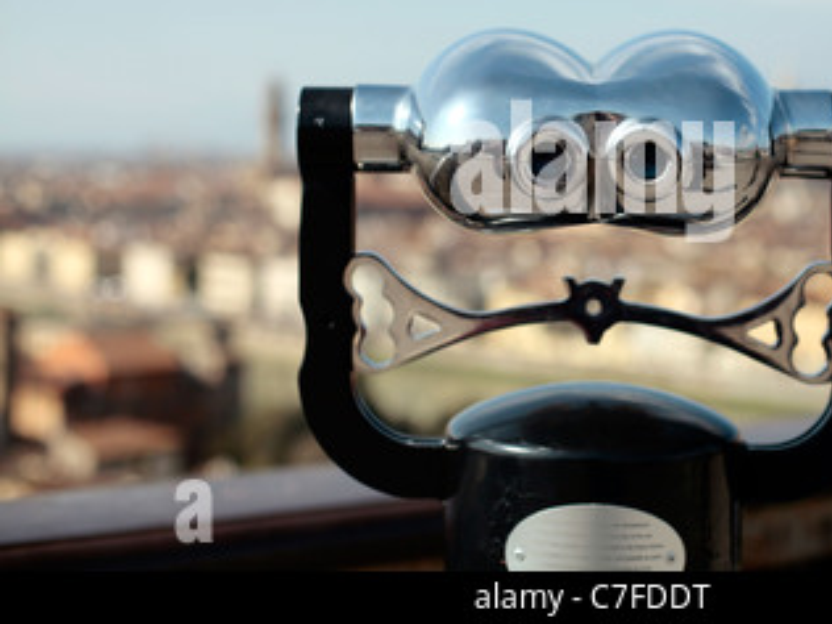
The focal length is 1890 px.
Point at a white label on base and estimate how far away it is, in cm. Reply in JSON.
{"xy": [593, 541], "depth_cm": 120.4}
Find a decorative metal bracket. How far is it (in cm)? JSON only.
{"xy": [583, 312], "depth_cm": 128.0}
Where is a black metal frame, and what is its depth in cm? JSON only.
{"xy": [435, 456], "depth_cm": 127.0}
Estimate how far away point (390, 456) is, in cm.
127.0
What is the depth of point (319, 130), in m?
1.257
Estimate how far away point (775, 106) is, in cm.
127.1
